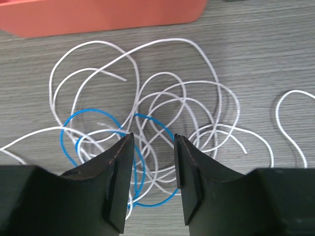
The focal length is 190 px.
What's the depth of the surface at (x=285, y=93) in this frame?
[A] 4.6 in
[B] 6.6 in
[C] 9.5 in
[B] 6.6 in
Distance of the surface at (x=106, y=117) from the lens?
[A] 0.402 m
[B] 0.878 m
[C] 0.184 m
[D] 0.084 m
[C] 0.184 m
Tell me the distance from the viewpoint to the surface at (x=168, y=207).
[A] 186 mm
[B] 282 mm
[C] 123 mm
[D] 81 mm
[A] 186 mm
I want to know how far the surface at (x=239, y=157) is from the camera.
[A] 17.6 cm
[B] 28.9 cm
[A] 17.6 cm
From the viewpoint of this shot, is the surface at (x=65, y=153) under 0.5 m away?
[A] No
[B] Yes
[B] Yes
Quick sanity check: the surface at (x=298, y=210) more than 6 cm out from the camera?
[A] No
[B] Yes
[A] No
